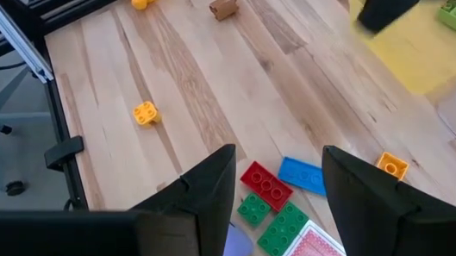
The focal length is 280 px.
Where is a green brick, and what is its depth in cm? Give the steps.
Location: (284, 227)
Opposite edges: (271, 222), (293, 239)
Span in the image = sqrt((293 - 271)^2 + (239 - 222)^2) = 28 px
True span ≈ 3.2 cm
Depth = focal length * true span / span in the image = 280 * 3.2 / 28 = 32.0 cm
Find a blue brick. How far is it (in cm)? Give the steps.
Location: (300, 174)
Opposite edges: (300, 187), (308, 164)
Span in the image = sqrt((308 - 300)^2 + (187 - 164)^2) = 24 px
True span ≈ 3.2 cm
Depth = focal length * true span / span in the image = 280 * 3.2 / 24 = 37.3 cm
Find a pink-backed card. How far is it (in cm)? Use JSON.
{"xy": [314, 248], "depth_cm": 32.5}
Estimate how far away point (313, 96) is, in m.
0.42
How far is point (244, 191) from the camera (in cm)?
37.5
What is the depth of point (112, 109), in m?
0.45
